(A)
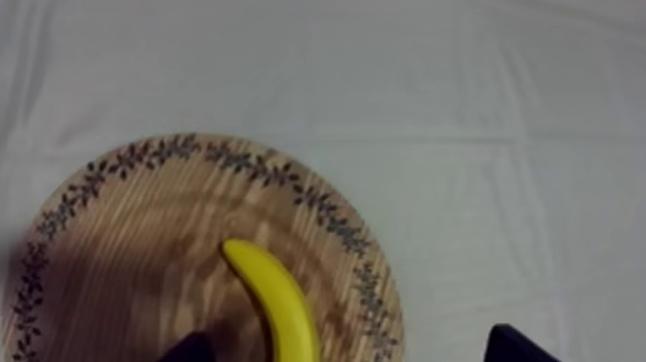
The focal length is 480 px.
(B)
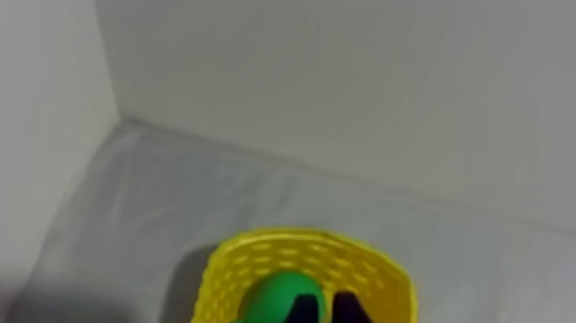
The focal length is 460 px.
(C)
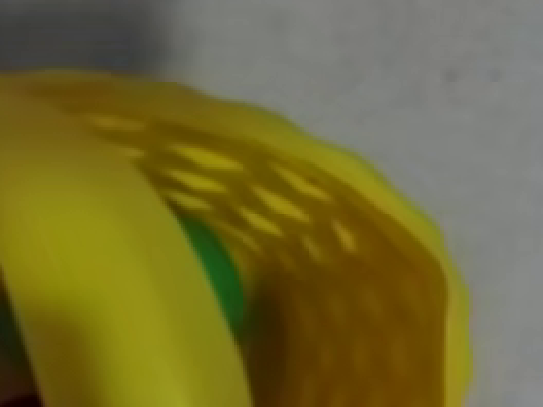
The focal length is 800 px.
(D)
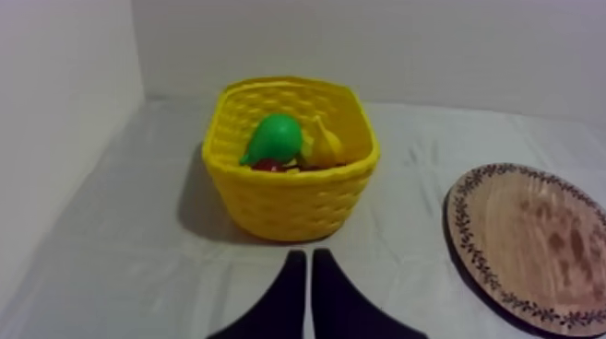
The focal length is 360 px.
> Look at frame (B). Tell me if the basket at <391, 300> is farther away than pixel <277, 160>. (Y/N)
N
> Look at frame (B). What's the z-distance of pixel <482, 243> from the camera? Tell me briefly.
Somewhere near 56.2 centimetres.
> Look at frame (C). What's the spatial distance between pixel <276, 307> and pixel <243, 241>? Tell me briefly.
Just about 2.6 centimetres.
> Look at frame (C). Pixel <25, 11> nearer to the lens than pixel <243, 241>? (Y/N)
N
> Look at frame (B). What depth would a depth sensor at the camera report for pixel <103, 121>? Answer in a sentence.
It's 59.8 centimetres away.
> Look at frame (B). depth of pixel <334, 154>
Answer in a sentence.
That's 59.3 centimetres.
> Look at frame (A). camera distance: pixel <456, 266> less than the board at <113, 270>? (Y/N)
N
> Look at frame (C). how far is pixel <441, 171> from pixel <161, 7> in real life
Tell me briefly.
approx 12.9 centimetres
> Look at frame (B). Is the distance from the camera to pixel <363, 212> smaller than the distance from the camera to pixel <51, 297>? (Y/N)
N
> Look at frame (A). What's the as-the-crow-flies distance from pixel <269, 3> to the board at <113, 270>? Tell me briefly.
About 31.2 centimetres apart.
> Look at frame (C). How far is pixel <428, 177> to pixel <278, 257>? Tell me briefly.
Just about 9.6 centimetres.
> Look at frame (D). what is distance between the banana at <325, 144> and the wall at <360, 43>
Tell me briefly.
Estimated: 27.3 centimetres.
